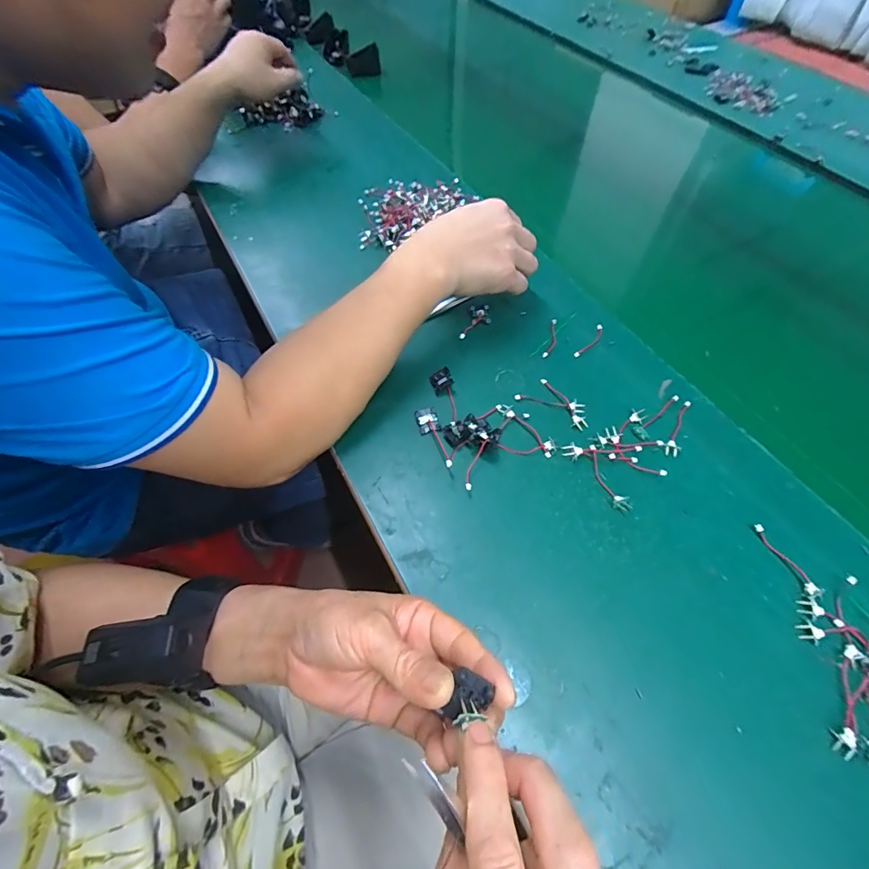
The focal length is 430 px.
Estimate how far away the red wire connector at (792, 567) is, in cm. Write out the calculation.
Edges: (752, 527), (817, 596)
True span ≈ 7.4 cm
Apparent span = √((817 − 752)² + (596 − 527)²) = 95 px
Distance from the camera = focal length × true span ÷ apparent span = 430 × 7.4 ÷ 95 = 33.5 cm
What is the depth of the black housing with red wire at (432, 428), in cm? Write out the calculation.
Edges: (424, 408), (446, 467)
True span ≈ 5.8 cm
Apparent span = √((446 − 424)² + (467 − 408)²) = 63 px
Distance from the camera = focal length × true span ÷ apparent span = 430 × 5.8 ÷ 63 = 39.6 cm
